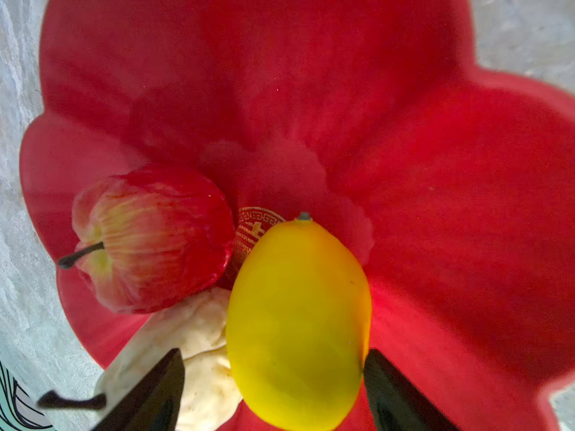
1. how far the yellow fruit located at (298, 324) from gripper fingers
About 0.024 metres.
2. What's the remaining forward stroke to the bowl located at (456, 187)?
0.014 metres or so.
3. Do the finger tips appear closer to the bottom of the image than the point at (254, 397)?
No.
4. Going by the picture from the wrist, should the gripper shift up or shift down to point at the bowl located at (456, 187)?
Up, in its own frame.
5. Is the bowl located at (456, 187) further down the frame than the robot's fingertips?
No.
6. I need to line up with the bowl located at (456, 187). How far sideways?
Should be 0.061 metres right.
